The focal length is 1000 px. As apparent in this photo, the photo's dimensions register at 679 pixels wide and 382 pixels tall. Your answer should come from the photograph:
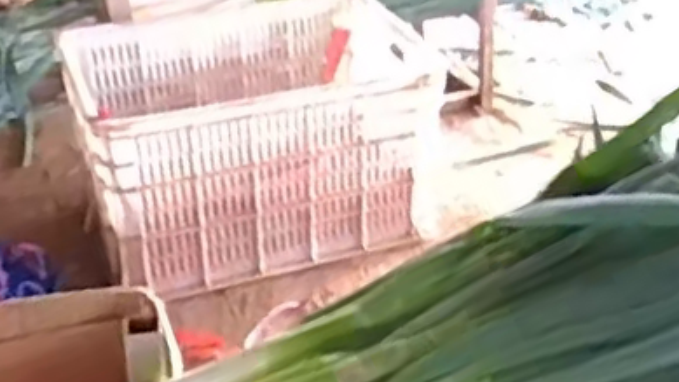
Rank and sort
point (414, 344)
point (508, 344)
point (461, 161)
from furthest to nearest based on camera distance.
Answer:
point (461, 161), point (508, 344), point (414, 344)

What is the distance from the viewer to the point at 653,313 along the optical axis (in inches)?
26.62

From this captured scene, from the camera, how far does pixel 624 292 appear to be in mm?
684

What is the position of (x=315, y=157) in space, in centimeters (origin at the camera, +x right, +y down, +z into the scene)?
(-4.0, -5.4, 163.5)

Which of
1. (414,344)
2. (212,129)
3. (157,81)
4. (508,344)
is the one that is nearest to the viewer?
(414,344)

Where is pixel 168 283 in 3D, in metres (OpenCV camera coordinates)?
(-0.275, 0.148, 1.624)

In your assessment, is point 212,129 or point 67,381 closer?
point 67,381

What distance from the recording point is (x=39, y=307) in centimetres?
129.5

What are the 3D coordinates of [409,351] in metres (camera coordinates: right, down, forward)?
(0.045, 0.103, 0.640)

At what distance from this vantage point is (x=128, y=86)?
1869 mm

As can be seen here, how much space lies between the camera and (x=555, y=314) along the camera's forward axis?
711 mm

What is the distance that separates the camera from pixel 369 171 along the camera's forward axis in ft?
5.572

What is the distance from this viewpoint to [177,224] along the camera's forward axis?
5.192ft

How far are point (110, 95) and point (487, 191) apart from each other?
0.813 metres

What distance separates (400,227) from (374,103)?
0.855 feet

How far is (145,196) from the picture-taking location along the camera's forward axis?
1528 millimetres

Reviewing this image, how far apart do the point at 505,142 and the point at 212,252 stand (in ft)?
3.343

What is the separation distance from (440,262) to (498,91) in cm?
173.5

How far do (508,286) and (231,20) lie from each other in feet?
4.306

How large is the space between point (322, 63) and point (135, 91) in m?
0.381

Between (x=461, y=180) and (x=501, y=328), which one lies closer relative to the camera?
(x=501, y=328)

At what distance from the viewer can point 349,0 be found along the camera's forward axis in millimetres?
1935

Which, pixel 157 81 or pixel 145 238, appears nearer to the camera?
pixel 145 238
